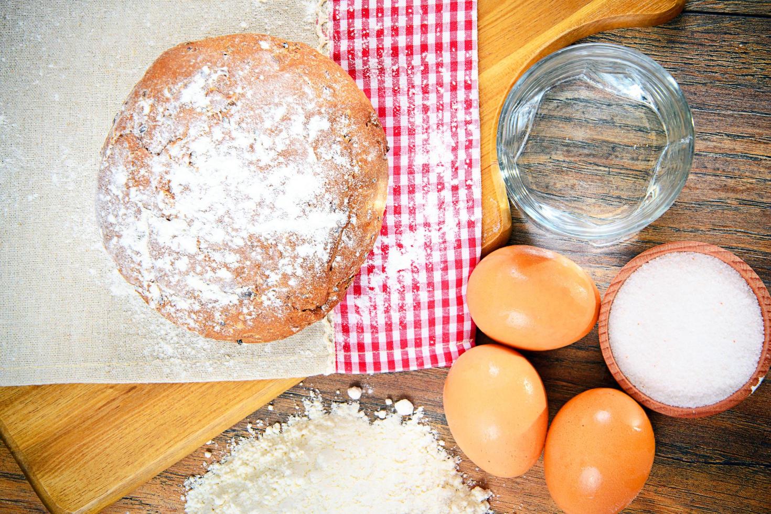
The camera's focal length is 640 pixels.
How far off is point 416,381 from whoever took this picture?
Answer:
That's 30.7 cm.
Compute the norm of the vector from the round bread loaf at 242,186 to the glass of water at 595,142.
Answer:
Around 15.3 cm.
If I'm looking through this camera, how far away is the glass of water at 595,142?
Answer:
Roughly 28.4 cm from the viewpoint.
